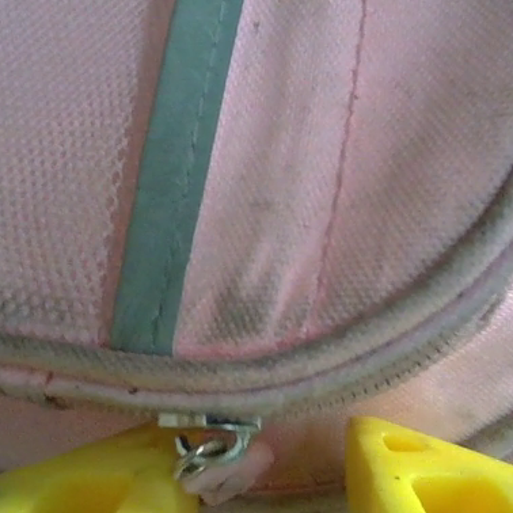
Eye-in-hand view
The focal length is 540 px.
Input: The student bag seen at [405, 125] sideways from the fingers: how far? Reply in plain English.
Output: Looks like 2.1 centimetres to the right.
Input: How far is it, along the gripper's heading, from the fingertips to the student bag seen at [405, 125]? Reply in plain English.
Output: 1.8 centimetres or so.
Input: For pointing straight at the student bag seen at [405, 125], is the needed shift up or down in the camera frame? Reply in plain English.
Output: It has to go up to point at the student bag seen at [405, 125].
